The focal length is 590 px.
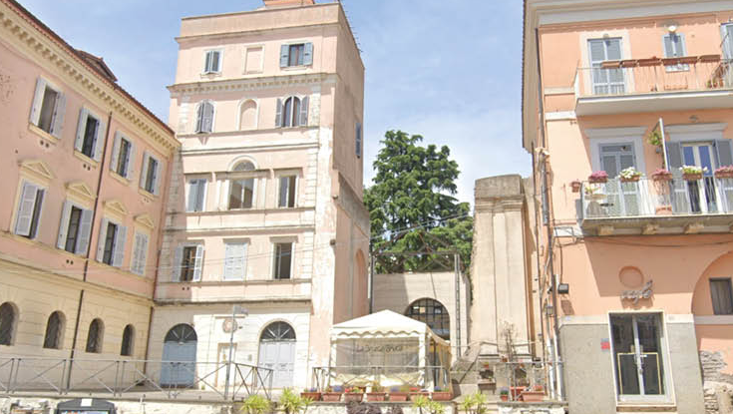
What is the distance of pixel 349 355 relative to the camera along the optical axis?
23.0 meters

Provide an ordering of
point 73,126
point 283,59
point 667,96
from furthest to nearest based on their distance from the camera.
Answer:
point 283,59
point 73,126
point 667,96

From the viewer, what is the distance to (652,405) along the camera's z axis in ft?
47.3

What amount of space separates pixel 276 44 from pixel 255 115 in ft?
11.6

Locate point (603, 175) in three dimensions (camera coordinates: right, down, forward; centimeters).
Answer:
(639, -86, 1549)

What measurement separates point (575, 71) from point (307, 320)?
13.5 meters

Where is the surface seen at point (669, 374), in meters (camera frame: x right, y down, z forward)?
(7.67, 4.24, 14.55)

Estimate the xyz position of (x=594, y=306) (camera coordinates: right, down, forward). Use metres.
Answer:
(6.08, 2.65, 15.40)

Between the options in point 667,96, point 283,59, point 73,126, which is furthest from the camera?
point 283,59

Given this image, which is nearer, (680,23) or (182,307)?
(680,23)

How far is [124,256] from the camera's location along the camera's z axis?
2396 centimetres

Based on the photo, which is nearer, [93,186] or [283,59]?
[93,186]

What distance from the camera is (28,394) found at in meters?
16.1

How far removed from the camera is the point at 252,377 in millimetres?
22652

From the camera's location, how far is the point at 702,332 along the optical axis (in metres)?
14.9

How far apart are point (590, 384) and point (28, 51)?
1982 centimetres

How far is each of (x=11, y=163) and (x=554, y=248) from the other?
16.5 meters

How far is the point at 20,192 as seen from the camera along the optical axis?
19.3 meters

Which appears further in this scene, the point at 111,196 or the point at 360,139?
the point at 360,139

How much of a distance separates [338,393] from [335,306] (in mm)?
6211

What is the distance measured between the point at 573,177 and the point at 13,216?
1686 centimetres

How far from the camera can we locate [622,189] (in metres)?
15.6

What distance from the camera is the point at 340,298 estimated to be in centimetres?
2427
